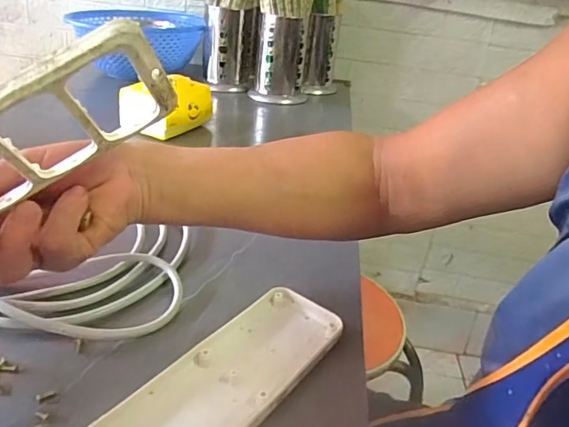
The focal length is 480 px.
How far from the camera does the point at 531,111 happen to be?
29.0 cm

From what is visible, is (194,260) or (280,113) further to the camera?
(280,113)

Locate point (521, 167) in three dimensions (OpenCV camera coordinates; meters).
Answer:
(0.148, -0.030, 0.303)

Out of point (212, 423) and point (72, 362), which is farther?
point (72, 362)

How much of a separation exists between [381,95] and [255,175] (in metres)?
0.840

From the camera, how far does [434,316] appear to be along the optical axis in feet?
4.644

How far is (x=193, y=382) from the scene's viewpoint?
329 millimetres

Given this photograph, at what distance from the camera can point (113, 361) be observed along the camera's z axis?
0.336 m

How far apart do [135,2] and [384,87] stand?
619mm

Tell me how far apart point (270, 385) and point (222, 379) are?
32 millimetres

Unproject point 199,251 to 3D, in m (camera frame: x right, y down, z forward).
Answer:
(-0.079, 0.032, 0.449)

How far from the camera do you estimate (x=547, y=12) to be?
1005 millimetres

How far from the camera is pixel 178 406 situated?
313mm

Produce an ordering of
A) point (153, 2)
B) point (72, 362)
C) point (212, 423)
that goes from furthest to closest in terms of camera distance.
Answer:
point (153, 2)
point (72, 362)
point (212, 423)

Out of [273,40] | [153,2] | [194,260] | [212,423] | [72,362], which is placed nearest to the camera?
[212,423]

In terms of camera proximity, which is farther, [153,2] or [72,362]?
[153,2]

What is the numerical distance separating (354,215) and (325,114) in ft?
1.994

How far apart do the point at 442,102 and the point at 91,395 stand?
3.428 feet

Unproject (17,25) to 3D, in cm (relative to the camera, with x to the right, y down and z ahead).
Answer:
(-65.9, -46.4, 112.1)

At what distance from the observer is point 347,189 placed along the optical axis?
38.4cm

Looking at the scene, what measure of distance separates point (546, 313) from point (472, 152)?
0.106m

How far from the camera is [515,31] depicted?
3.401ft

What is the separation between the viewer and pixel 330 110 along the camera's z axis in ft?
3.212
